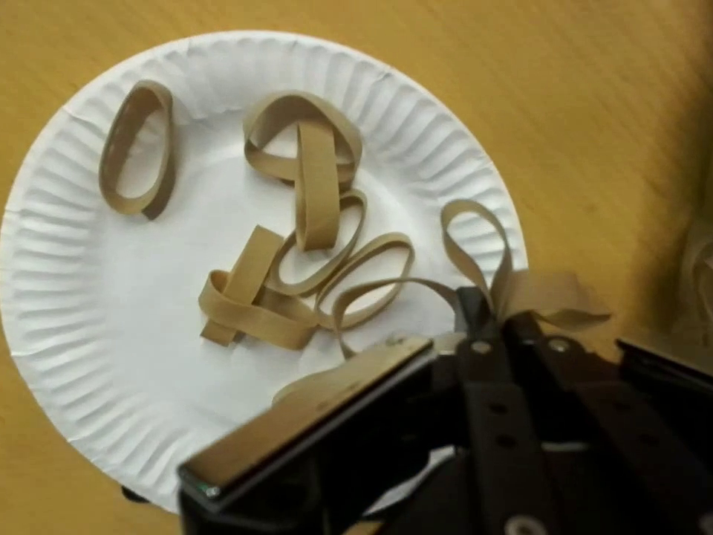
Q1. Does this frame include the white plate? (Y/N)
A1. Y

Q2. I want to know how far the point at (362, 336) is from the camera. Use centimetres.
A2. I'd estimate 25.2 centimetres.

